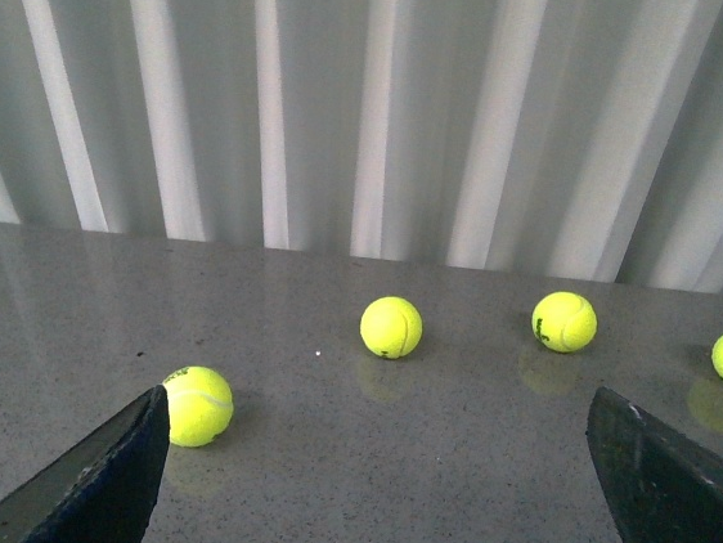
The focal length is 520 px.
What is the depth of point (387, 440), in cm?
46.2
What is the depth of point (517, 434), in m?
0.476
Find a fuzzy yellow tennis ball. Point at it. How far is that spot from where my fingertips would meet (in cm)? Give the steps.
Where the fingertips would meet: at (372, 409), depth ≈ 10.2 cm
Fuzzy yellow tennis ball: at (393, 322), depth ≈ 53.6 cm
Ahead = object depth − fingertip depth = 53.6 − 10.2 = 43.4 cm
Right of the fingertips ≈ 6.0 cm
Down from the fingertips ≈ 0.1 cm
Distance = √(ahead² + right² + down²) = √(43.4² + 6.0² + 0.1²) = 43.8 cm
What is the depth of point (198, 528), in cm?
37.9
